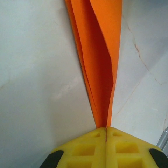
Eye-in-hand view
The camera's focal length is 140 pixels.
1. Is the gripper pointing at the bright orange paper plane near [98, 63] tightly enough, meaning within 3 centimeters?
No.
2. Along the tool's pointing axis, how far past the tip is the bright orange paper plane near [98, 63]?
I'd say 0.6 centimeters.
